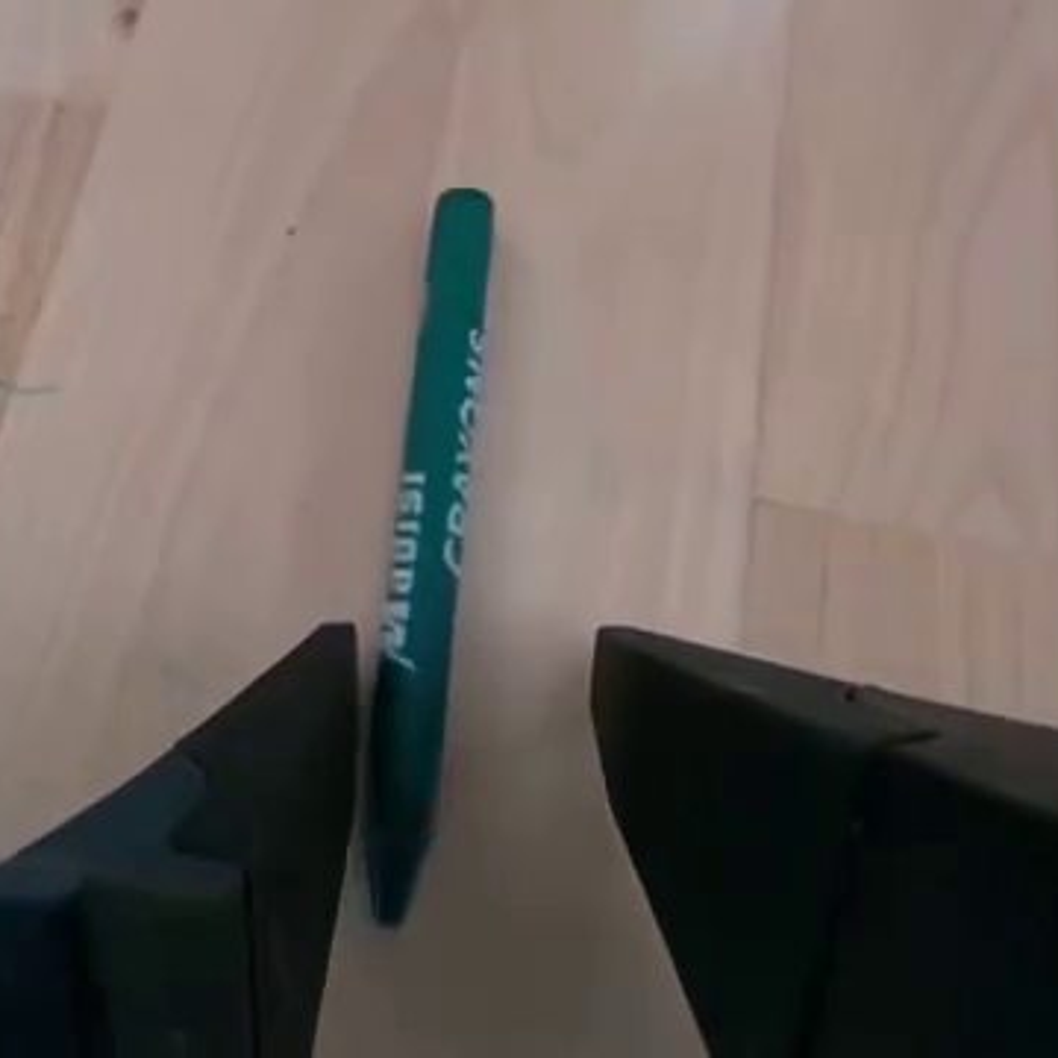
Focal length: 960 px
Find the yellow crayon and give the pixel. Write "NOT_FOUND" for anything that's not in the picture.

NOT_FOUND

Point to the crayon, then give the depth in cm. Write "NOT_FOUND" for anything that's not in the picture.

(424, 515), 11.2 centimeters

